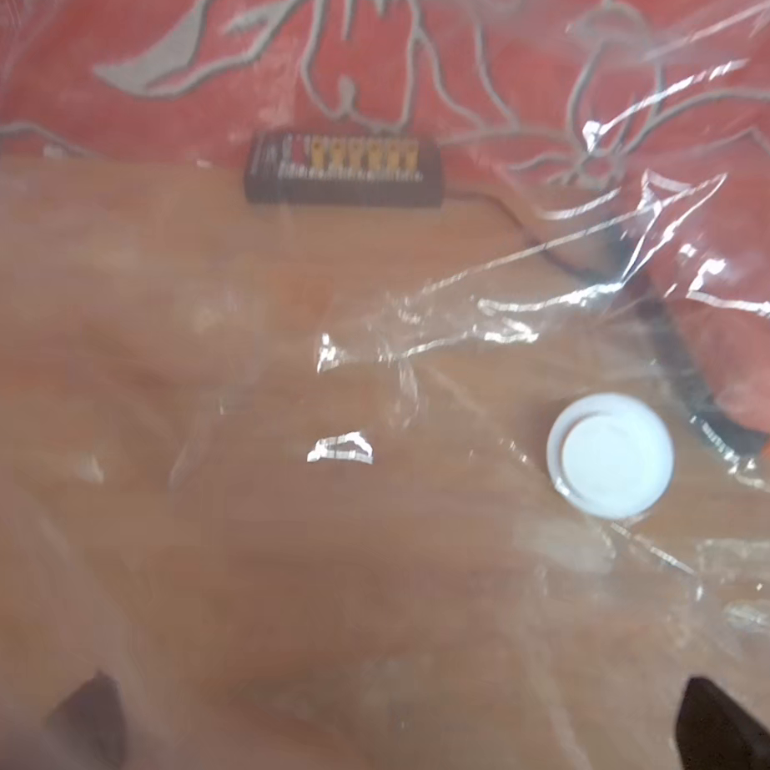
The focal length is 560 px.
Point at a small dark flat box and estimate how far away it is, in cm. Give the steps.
Location: (339, 168)
Opposite edges: (245, 165), (442, 171)
Apparent size = √((442 - 245)² + (171 - 165)²) = 197 px
Real size ≈ 14.4 cm
Distance = focal length × real size / apparent size = 560 × 14.4 / 197 = 40.9 cm
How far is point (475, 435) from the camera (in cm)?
28.6
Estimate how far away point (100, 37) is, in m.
0.39
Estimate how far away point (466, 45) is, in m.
0.39
